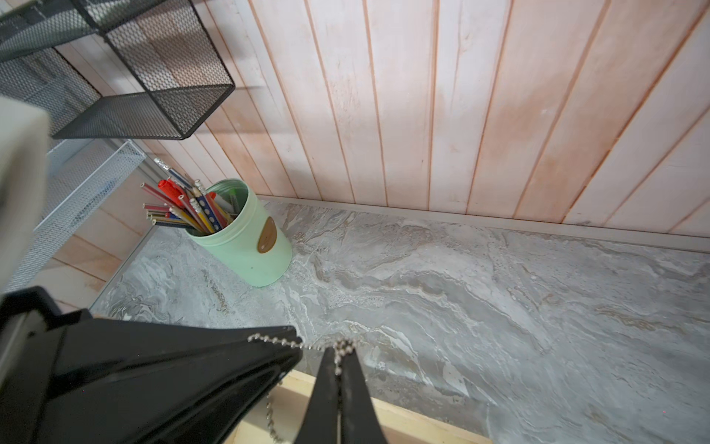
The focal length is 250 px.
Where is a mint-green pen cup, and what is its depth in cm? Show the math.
Pixel: (242, 245)
Endpoints: (221, 261), (263, 208)
Apparent size = √((263 − 221)² + (261 − 208)²) = 68 px
Physical size ≈ 9.8 cm
Distance = focal length × physical size ÷ apparent size = 250 × 9.8 ÷ 68 = 36.0 cm
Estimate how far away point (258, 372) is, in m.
0.10
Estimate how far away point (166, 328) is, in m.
0.09
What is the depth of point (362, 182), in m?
0.46
